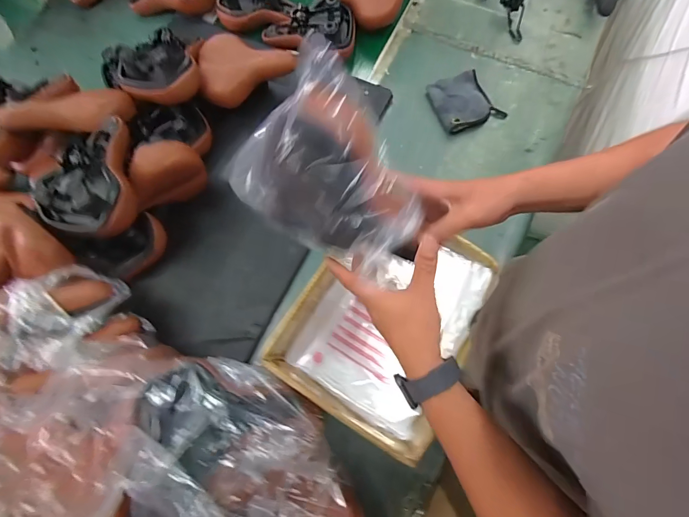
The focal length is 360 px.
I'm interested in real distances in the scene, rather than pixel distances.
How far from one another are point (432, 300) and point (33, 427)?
1.887ft

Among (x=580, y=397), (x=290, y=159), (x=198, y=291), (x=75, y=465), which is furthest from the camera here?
(x=198, y=291)

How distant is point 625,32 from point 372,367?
1.302 m

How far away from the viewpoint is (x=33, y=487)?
0.432m

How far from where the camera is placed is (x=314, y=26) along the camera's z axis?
0.942 m

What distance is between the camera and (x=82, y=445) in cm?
48.2

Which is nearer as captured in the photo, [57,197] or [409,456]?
[409,456]

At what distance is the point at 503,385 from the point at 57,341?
30.38 inches

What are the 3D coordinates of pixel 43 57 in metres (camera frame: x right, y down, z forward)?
(-0.904, -0.604, 1.071)

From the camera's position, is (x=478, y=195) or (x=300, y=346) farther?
(x=300, y=346)

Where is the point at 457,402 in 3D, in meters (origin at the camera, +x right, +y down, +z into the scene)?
(0.122, 0.155, 0.383)

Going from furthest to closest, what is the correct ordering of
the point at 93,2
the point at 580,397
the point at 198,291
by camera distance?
1. the point at 93,2
2. the point at 198,291
3. the point at 580,397

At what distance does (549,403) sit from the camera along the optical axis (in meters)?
0.274

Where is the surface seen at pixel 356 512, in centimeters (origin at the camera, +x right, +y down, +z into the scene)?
(2.0, 43.8, 61.5)

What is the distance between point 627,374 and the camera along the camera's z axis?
0.707ft

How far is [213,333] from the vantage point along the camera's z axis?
790 mm

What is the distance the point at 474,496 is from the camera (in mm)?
334

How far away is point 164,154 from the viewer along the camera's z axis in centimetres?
73.9

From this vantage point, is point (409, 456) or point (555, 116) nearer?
point (409, 456)

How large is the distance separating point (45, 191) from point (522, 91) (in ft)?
3.650

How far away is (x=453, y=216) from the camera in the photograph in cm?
41.1

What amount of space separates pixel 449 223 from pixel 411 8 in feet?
3.028

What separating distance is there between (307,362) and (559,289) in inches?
21.38
